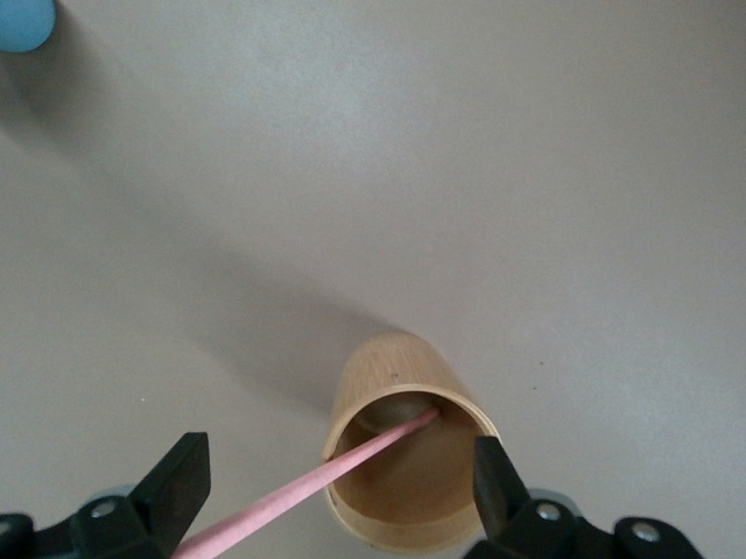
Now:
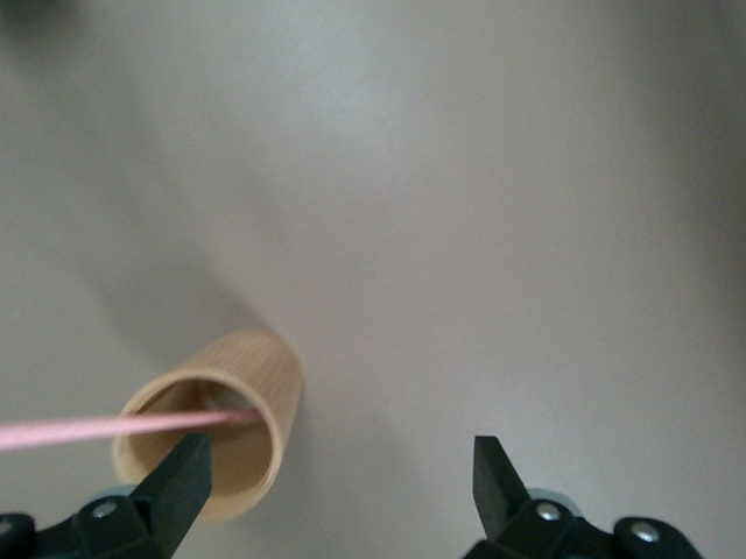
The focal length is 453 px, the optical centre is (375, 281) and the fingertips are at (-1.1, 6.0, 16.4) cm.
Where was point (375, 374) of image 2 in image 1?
[520, 338]
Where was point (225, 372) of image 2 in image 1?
[413, 381]
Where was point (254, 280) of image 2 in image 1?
[364, 283]
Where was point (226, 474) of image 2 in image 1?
[436, 489]
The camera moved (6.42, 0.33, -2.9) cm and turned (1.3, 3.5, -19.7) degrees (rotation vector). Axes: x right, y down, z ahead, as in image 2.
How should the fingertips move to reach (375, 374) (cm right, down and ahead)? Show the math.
Match in image 1: (520, 338)
Lens distortion: small
With the camera's turn undone = (520, 338) rotated by (-1.3, -3.5, 19.7) degrees = (462, 388)
Disparity in x = 462 - 375 = 87 px
Pixels from centre = 462 - 375 = 87 px
Depth = (focal length · move right - pixels from centre · move ahead) / disparity = (453 · 6.42 - 87 · (-2.9)) / 87 = (2908.26 - (-252.3)) / 87 = 3160.56 / 87 = 36.3 cm
Right of the camera = (x - centre x) · depth / focal length = (375 - 375) · 36.3 / 453 = 0.0 cm
Down from the camera = (y - centre y) · depth / focal length = (374 - 281) · 36.3 / 453 = 7.5 cm
From the fingertips = (right, down, depth) - fingertips = (0.0, 7.5, 36.3) - (-1.1, 6.0, 16.4) = (1.1, 1.5, 19.9) cm
Would closing now pinch that exact spot? no
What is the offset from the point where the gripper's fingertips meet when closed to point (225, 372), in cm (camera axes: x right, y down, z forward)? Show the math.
Match in image 1: (413, 381)
Lens distortion: small
With the camera's turn undone = (413, 381) rotated by (-1.3, -3.5, 19.7) degrees = (348, 394)
Disparity in x = 348 - 225 = 123 px
Pixels from centre = 348 - 375 = -27 px
Depth = (focal length · move right - pixels from centre · move ahead) / disparity = (453 · 6.42 - (-27) · (-2.9)) / 123 = (2908.26 - 78.3) / 123 = 2829.96 / 123 = 23.0 cm
Right of the camera = (x - centre x) · depth / focal length = (225 - 375) · 23.0 / 453 = -7.6 cm
Down from the camera = (y - centre y) · depth / focal length = (372 - 281) · 23.0 / 453 = 4.6 cm
From the fingertips = (right, down, depth) - fingertips = (-7.6, 4.6, 23.0) - (-1.1, 6.0, 16.4) = (-6.5, -1.4, 6.6) cm
Would closing now pinch that exact spot? no
